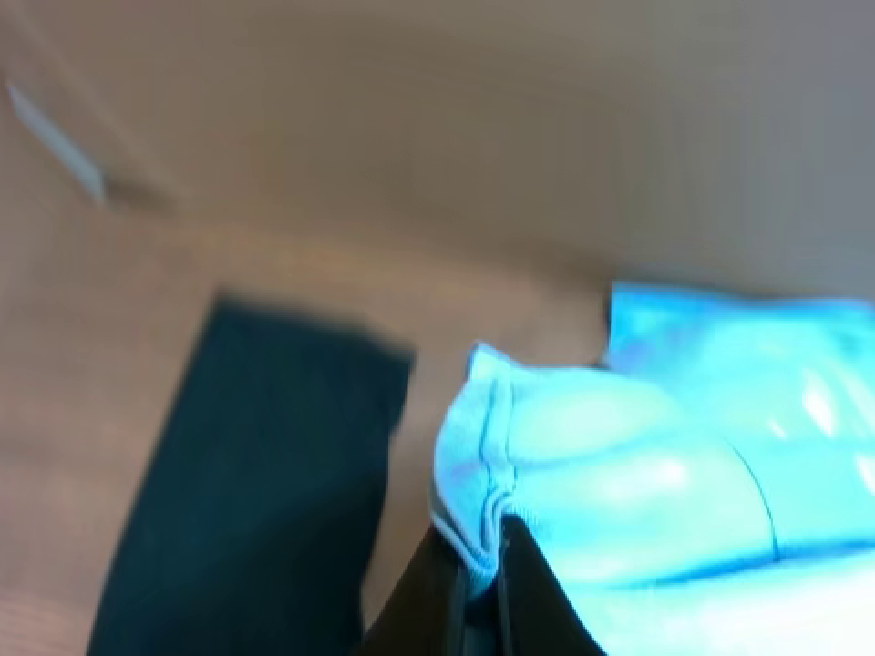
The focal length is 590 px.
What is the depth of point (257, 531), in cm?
47.6
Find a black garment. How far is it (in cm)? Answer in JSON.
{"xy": [245, 549], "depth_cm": 47.0}
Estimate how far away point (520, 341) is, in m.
0.57
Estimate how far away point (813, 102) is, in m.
0.34
